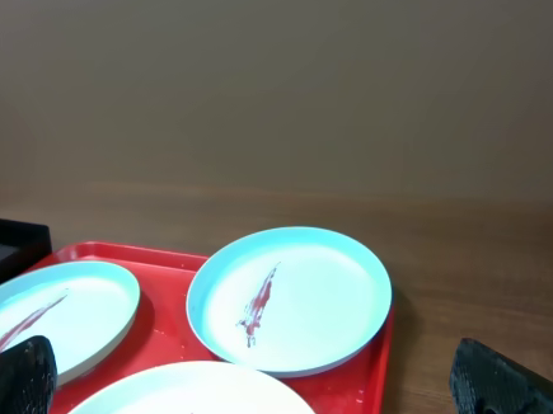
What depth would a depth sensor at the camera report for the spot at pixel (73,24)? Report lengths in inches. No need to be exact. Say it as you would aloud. Twenty-six inches
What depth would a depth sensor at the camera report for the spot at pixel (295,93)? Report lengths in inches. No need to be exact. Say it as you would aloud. Twenty-three inches
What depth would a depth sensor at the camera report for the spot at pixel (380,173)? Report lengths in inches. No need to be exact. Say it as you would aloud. Twenty-four inches
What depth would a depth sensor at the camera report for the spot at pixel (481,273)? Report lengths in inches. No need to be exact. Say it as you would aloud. Seventeen inches
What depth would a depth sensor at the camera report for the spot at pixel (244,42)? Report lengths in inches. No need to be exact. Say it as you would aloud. Twenty-three inches
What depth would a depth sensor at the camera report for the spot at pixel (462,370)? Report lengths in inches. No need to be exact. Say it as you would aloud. Four inches
